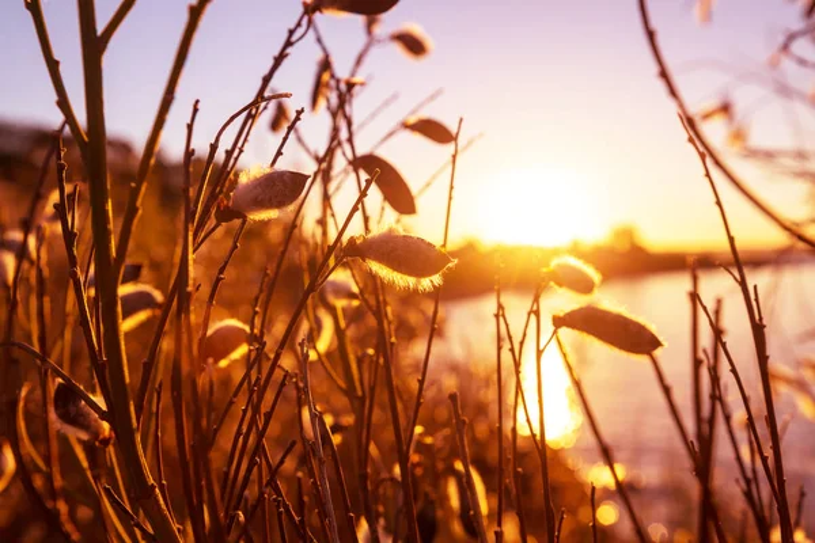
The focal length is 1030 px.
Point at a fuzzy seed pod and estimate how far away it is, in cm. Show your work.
Position in the image: (401, 258)
Endpoints: (348, 243), (444, 270)
Span in pixels = √((444 - 348)² + (270 - 243)²) = 100 px
Real span ≈ 3.6 cm
Distance = focal length × real span / span in pixels = 1030 × 3.6 / 100 = 37.1 cm
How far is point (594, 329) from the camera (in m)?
0.397
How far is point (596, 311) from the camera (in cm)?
39.9
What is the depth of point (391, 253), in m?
0.369
